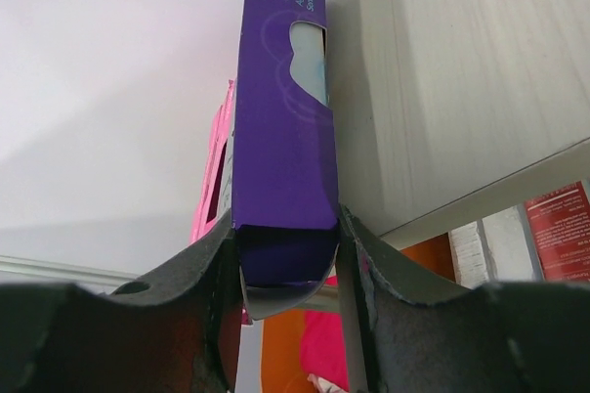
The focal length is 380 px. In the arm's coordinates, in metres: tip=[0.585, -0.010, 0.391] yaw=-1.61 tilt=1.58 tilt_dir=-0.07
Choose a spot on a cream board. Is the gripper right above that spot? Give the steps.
Cream board: pixel (469, 46)
Spot straight below the gripper: (349, 227)
Gap right in the picture ≈ 0.079 m
Gap up in the picture ≈ 0.018 m
Picture right, in the arm's axes = (cos(yaw), sin(yaw)) = (cos(-1.61), sin(-1.61)) = (-0.039, -0.999)
Picture up, in the arm's axes = (-sin(yaw), cos(yaw)) = (0.999, -0.039)
Move = gap right * picture right + gap up * picture up = 0.079 * (-0.039, -0.999) + 0.018 * (0.999, -0.039) = (0.015, -0.080) m
Goal = tip + move = (0.585, -0.010) + (0.015, -0.080) = (0.600, -0.090) m
Length of the move = sqrt(0.015^2 + (-0.080)^2) = 0.081 m
Lined up (within 0.02 m)? 0.081 >= 0.02, so no
